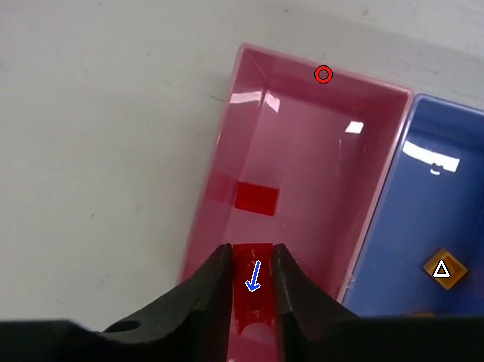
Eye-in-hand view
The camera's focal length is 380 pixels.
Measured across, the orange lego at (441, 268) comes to 20 millimeters.
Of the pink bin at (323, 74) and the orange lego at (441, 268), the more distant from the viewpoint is the orange lego.
